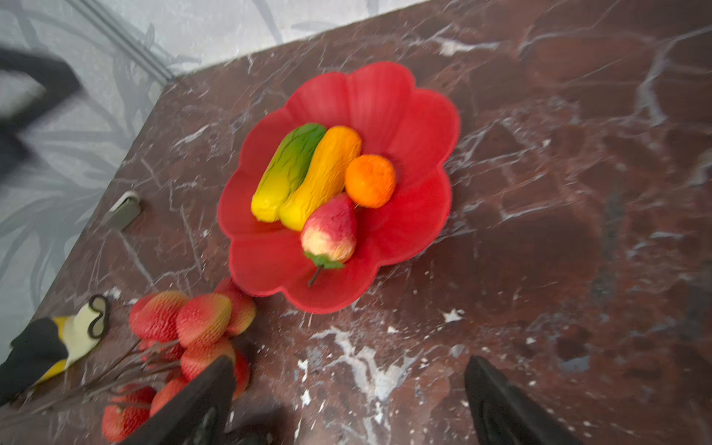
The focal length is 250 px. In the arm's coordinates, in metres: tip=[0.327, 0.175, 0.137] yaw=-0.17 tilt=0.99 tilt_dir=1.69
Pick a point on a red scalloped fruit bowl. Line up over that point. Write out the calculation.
Red scalloped fruit bowl: pixel (404, 119)
Going straight down, the gripper lands at: (410, 361)
Gap right in the picture ≈ 0.025 m, ignoring height (the point only appears left of the landing spot because of the viewpoint)
Gap up in the picture ≈ 0.208 m
Picture right, in the arm's axes = (cos(yaw), sin(yaw)) = (cos(-0.17), sin(-0.17)) = (0.986, -0.169)
Picture up, in the arm's axes = (-sin(yaw), cos(yaw)) = (0.169, 0.986)
Move = gap right × picture right + gap up × picture up = 0.025 × (0.986, -0.169) + 0.208 × (0.169, 0.986) = (0.060, 0.201) m
Goal = tip + move = (0.327, 0.175) + (0.060, 0.201) = (0.387, 0.376) m
Length of the move = √(0.060² + 0.201²) = 0.210 m
Lined up to begin with (within 0.02 m)? 0.210 ≥ 0.02, so no
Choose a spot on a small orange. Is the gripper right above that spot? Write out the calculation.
Small orange: pixel (369, 170)
Going straight down, the gripper lands at: (410, 361)
Gap right in the picture ≈ -0.011 m
Gap up in the picture ≈ 0.148 m
Picture right, in the arm's axes = (cos(yaw), sin(yaw)) = (cos(-0.17), sin(-0.17)) = (0.986, -0.169)
Picture up, in the arm's axes = (-sin(yaw), cos(yaw)) = (0.169, 0.986)
Move = gap right × picture right + gap up × picture up = -0.011 × (0.986, -0.169) + 0.148 × (0.169, 0.986) = (0.014, 0.148) m
Goal = tip + move = (0.327, 0.175) + (0.014, 0.148) = (0.341, 0.323) m
Length of the move = √(0.014² + 0.148²) = 0.149 m
Lined up (within 0.02 m)? 0.149 ≥ 0.02, so no
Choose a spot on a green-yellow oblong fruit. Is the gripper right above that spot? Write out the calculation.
Green-yellow oblong fruit: pixel (287, 167)
Going straight down, the gripper lands at: (410, 361)
Gap right in the picture ≈ -0.101 m
Gap up in the picture ≈ 0.176 m
Picture right, in the arm's axes = (cos(yaw), sin(yaw)) = (cos(-0.17), sin(-0.17)) = (0.986, -0.169)
Picture up, in the arm's axes = (-sin(yaw), cos(yaw)) = (0.169, 0.986)
Move = gap right × picture right + gap up × picture up = -0.101 × (0.986, -0.169) + 0.176 × (0.169, 0.986) = (-0.070, 0.191) m
Goal = tip + move = (0.327, 0.175) + (-0.070, 0.191) = (0.257, 0.366) m
Length of the move = √((-0.070)² + 0.191²) = 0.203 m
Lined up (within 0.02 m)? 0.203 ≥ 0.02, so no
